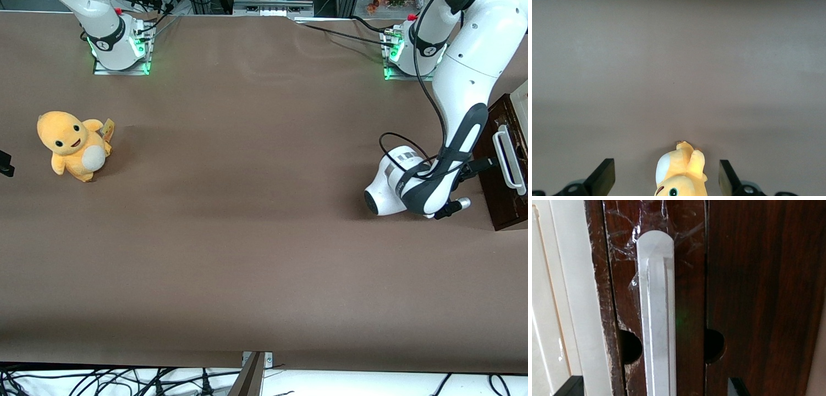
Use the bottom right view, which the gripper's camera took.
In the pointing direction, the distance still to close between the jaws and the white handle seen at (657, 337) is 3 centimetres.
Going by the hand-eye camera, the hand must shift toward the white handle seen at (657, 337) up.
